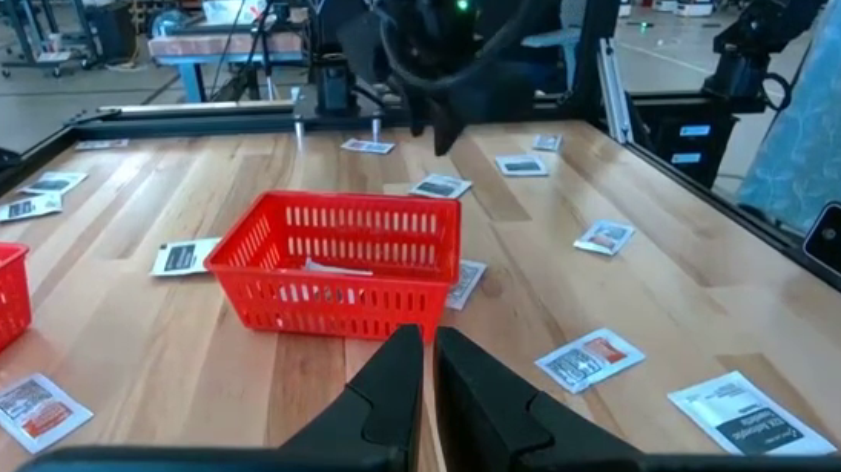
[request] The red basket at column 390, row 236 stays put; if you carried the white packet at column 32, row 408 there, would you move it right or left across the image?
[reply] right
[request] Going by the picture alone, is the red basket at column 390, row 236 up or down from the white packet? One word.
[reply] up
